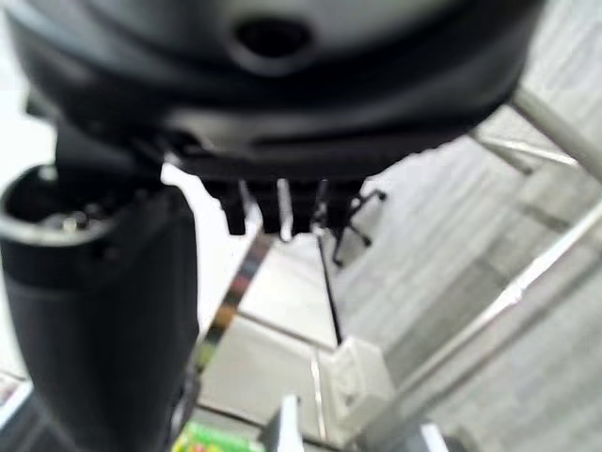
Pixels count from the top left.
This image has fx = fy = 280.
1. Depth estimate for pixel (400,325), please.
1.113 meters.
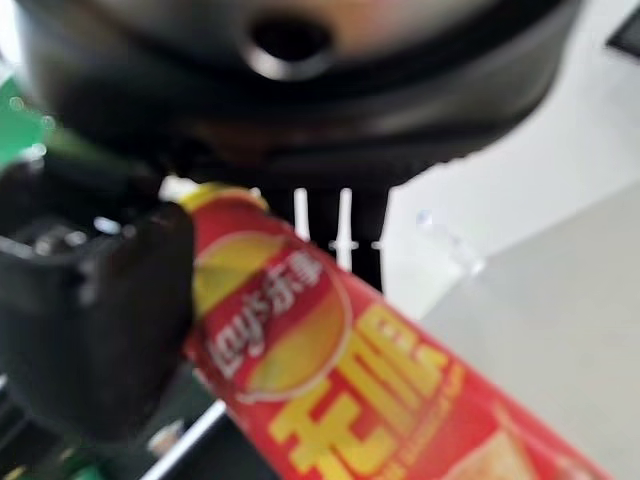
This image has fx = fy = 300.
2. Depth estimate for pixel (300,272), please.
0.070 meters.
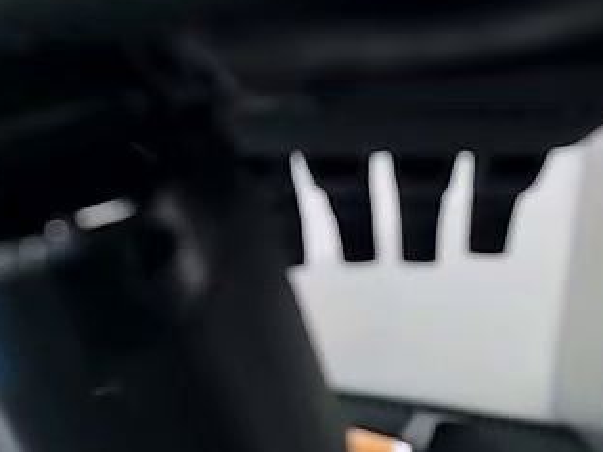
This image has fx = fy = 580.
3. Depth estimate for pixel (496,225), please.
0.145 meters.
